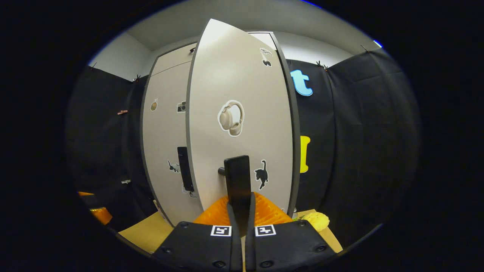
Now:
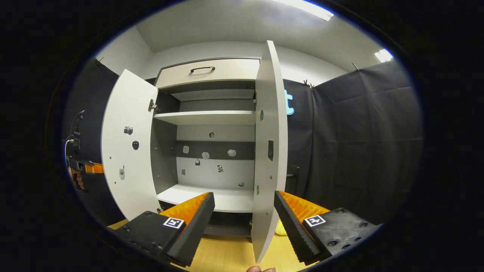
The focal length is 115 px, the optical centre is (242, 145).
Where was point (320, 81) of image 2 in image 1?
[333, 62]
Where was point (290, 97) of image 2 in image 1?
[306, 78]
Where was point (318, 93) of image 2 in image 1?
[334, 74]
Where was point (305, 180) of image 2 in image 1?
[330, 168]
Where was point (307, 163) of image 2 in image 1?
[333, 149]
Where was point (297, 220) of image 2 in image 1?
on the gripper
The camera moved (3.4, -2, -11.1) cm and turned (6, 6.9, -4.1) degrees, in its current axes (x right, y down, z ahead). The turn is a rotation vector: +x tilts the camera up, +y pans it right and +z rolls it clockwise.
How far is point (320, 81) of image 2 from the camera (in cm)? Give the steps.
Match in image 1: (333, 62)
Lens distortion: too large to triangulate
Estimated depth ≈ 73.7 cm
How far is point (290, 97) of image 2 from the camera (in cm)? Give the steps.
Match in image 1: (306, 78)
Lens distortion: too large to triangulate
Estimated depth ≈ 72.4 cm
